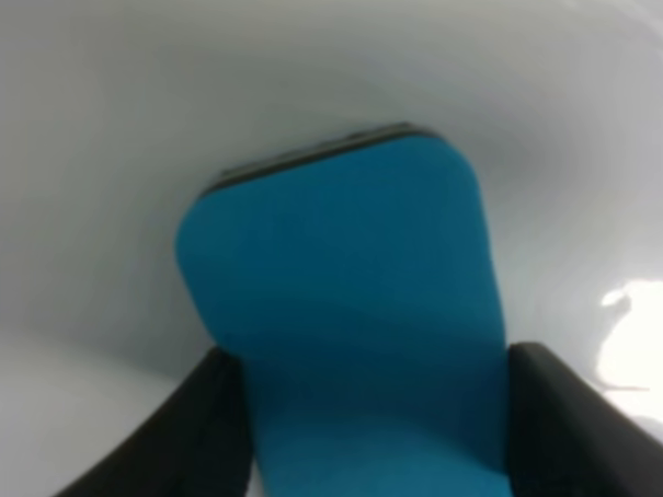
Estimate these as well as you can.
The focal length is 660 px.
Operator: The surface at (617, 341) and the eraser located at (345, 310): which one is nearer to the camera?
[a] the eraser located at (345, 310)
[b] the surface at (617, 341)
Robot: [a]
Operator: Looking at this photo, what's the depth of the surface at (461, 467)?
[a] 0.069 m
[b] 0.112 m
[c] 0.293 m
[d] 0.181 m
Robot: [b]
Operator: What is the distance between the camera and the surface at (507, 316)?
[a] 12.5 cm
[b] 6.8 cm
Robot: [a]
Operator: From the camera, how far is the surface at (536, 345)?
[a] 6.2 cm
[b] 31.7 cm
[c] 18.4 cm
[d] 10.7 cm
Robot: [d]
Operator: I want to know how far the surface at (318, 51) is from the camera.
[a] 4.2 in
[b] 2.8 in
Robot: [a]
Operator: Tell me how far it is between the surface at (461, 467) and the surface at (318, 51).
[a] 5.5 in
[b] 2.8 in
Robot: [b]
